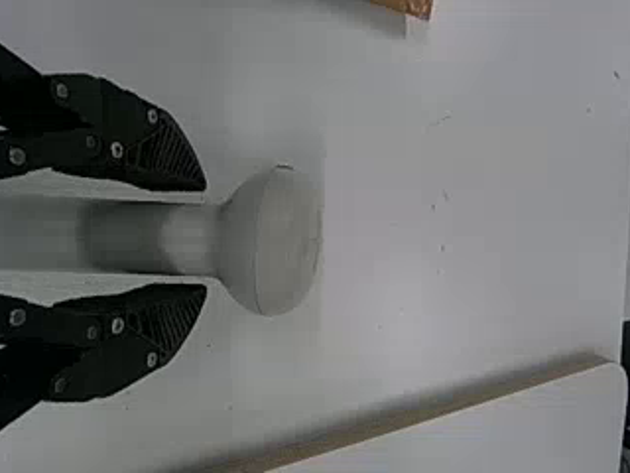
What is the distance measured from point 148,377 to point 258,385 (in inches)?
2.35

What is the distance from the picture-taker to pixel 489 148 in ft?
0.986

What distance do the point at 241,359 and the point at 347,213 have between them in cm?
10.5

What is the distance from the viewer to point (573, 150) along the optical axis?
335mm

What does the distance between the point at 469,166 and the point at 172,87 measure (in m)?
0.198

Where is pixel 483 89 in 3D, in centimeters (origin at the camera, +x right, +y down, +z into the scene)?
(11.9, -10.4, 29.4)

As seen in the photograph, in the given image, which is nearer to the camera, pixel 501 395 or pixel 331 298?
pixel 331 298

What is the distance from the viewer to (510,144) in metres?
0.308

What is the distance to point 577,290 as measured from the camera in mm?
353

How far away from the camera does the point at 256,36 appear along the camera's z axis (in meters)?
0.232

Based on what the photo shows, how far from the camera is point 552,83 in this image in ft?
1.048

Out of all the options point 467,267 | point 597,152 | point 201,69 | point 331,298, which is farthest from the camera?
point 597,152

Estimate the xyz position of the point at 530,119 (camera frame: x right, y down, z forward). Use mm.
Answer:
(164, -89, 313)

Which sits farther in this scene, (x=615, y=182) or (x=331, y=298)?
(x=615, y=182)

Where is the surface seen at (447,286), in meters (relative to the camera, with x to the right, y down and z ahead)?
(0.094, 0.036, 0.297)

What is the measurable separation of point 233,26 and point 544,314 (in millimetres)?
310

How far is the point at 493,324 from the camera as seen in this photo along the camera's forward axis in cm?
31.7

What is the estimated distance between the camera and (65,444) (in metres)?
0.214

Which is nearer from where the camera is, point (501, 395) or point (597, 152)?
point (501, 395)

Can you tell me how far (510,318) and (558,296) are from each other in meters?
0.056

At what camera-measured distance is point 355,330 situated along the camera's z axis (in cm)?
27.1

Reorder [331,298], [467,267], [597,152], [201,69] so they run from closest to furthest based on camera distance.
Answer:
[201,69] < [331,298] < [467,267] < [597,152]
